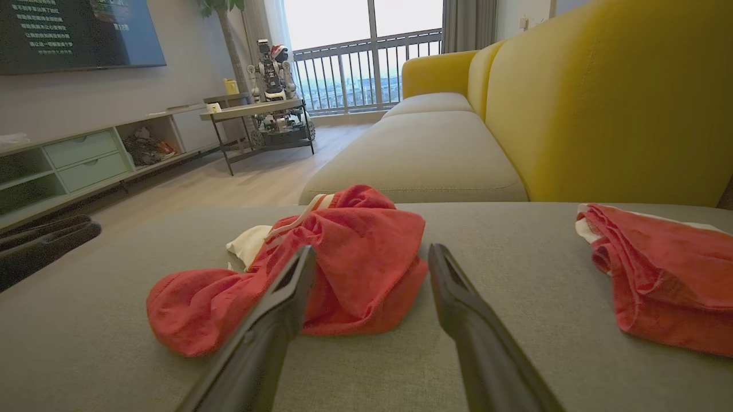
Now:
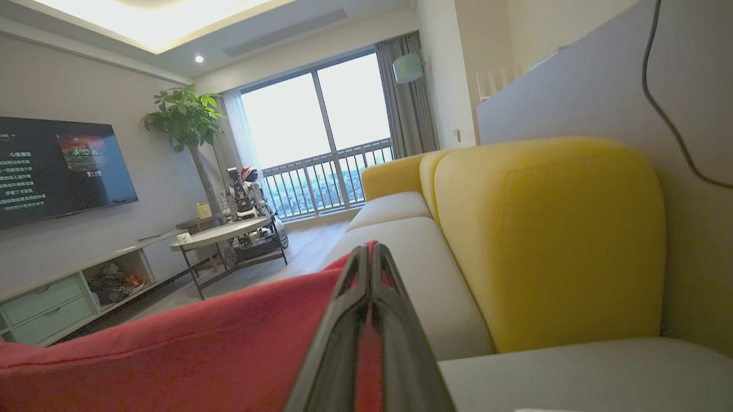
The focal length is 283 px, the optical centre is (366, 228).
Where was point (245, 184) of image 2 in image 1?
[275, 62]
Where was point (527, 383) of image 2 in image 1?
[580, 209]
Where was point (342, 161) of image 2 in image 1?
[382, 52]
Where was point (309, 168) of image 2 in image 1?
[344, 56]
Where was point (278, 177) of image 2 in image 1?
[309, 63]
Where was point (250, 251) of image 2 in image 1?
[277, 137]
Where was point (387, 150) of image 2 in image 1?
[435, 44]
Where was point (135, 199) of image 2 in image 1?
[163, 63]
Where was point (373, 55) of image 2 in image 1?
out of view
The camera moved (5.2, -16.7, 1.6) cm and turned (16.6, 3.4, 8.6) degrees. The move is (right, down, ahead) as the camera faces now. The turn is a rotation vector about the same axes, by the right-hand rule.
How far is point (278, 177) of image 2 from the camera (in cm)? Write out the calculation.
In image 1: (309, 63)
Lens distortion: small
Without the rotation = (309, 63) rotated by (-16.6, -3.4, -8.6) degrees = (282, 168)
Disparity in y = 168 - 177 = -9 px, too small to triangulate
Depth: about 426.9 cm
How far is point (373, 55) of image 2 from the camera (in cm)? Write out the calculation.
In image 1: out of view, so can't triangulate
Depth: about 368.4 cm
